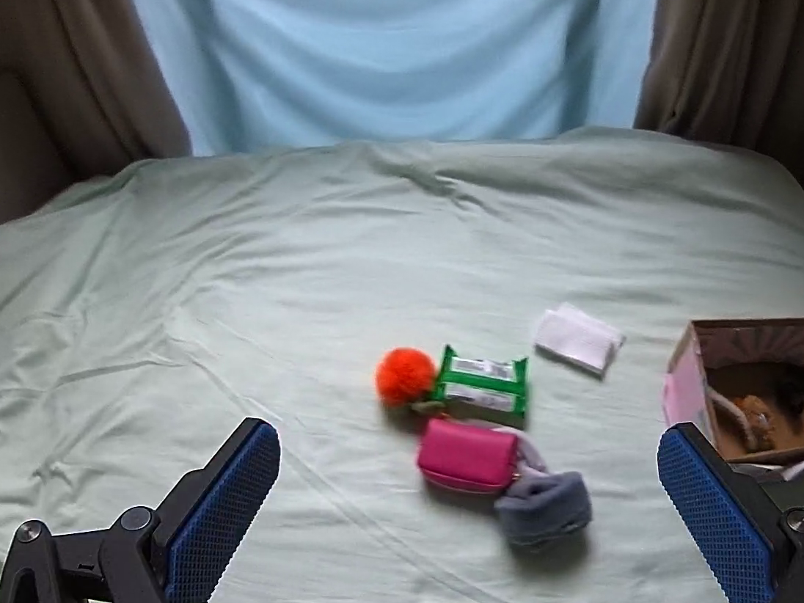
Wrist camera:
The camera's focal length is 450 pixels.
1. How far should the jaws open to grab the orange pom-pom at pixel <405, 373>?
0.072m
2. the white folded cloth at pixel <577, 340> how wide
0.107m
3. Please tell me the depth of the orange pom-pom at pixel <405, 373> as seen from the camera.
0.482m
4. Does the grey sock at pixel <544, 509> or the bed at pixel <295, 258> sit farther from the camera?
The bed
5. I want the one farther from the camera, the green packet at pixel <485, 381> or the pink pouch at pixel <469, 465>.
The green packet
6. What is the true 3D distance from the orange pom-pom at pixel <405, 373> to the pink pouch at pixel <469, 465>?
0.122m
